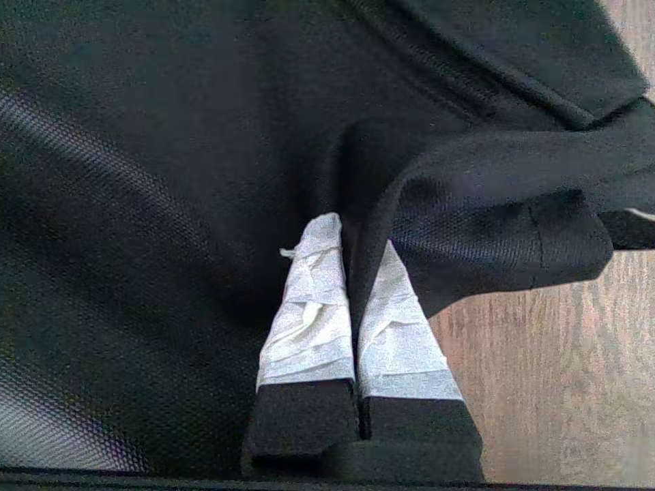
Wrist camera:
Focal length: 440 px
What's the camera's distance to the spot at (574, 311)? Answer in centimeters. In this image, the depth of the spot at (574, 311) is roughly 45.4cm.
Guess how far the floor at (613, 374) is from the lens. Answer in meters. From the lens, the floor at (613, 374) is about 0.488m away.
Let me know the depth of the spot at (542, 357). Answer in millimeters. In camera coordinates, the spot at (542, 357) has a depth of 456mm.
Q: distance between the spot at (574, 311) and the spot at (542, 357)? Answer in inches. In the real scene, the spot at (574, 311) and the spot at (542, 357) are separated by 2.2in, point to point.
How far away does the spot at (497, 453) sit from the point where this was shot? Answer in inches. Along the camera's viewing axis, the spot at (497, 453) is 18.4in out.
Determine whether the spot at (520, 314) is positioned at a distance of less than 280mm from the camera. no
